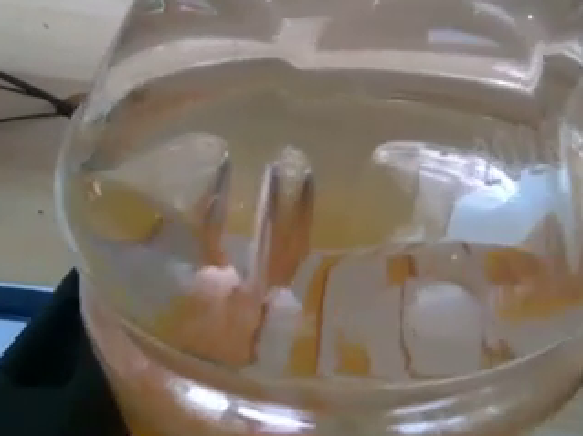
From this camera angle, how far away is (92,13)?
48.2 centimetres

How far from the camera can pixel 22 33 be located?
20.13 inches

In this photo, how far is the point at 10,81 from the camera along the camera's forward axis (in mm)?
487

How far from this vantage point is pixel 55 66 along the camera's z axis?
0.519m

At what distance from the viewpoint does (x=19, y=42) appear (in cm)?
51.7

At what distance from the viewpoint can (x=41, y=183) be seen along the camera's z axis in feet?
1.279

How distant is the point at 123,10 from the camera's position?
1.553ft

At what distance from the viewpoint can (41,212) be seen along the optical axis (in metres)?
0.362
